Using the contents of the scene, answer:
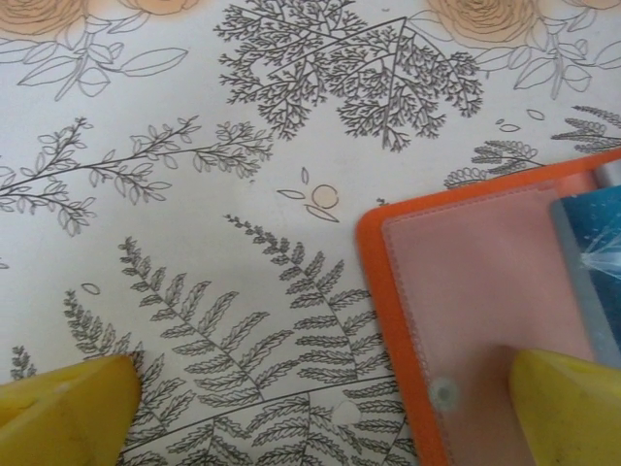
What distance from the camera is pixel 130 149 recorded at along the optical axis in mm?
110

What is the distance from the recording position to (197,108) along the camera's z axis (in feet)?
0.372

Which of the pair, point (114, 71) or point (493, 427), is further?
point (114, 71)

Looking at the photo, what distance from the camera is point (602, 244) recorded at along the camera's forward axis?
0.336 feet

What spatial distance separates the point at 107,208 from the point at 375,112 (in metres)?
0.083

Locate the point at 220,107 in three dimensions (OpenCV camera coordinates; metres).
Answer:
(-0.028, -0.038, 0.114)

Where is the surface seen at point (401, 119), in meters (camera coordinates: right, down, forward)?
(0.027, -0.035, 0.115)

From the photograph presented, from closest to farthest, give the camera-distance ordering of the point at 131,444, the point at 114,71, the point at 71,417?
the point at 71,417, the point at 131,444, the point at 114,71

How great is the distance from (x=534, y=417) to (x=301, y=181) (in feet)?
0.268

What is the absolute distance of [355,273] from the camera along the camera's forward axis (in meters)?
0.104

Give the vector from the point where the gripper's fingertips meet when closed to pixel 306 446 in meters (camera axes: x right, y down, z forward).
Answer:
(-0.004, 0.019, 0.000)

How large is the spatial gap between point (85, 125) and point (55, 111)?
0.010 metres

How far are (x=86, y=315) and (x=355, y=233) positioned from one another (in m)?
0.075

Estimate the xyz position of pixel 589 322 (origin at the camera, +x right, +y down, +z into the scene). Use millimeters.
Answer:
(73, 24, 100)

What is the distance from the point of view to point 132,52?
117 mm

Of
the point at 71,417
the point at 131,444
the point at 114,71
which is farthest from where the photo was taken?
the point at 114,71

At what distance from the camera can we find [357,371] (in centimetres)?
9.9

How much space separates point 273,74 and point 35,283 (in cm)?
9.0

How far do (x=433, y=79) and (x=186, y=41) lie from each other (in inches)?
3.10

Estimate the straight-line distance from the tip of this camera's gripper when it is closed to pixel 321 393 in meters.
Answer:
0.008

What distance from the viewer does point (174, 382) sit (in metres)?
0.096

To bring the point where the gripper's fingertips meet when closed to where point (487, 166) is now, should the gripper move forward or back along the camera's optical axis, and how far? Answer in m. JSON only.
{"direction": "forward", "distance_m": 0.019}

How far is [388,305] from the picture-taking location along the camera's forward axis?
0.101m

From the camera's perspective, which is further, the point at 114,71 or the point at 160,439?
the point at 114,71

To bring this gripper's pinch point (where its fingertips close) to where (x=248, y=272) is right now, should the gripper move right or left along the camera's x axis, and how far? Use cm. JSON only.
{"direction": "left", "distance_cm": 1.9}

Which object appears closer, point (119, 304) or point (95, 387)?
point (95, 387)

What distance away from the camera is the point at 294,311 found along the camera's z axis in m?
0.101
